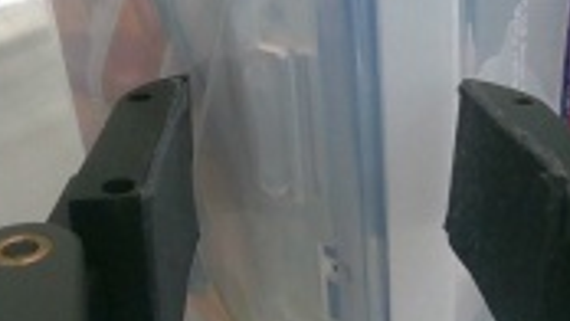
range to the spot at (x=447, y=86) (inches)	5.4
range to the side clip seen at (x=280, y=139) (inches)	4.6
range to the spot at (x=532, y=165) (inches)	3.5
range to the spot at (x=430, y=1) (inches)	4.8
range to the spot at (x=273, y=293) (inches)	5.5
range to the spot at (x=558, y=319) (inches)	3.4
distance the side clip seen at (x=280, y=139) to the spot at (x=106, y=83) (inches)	2.2
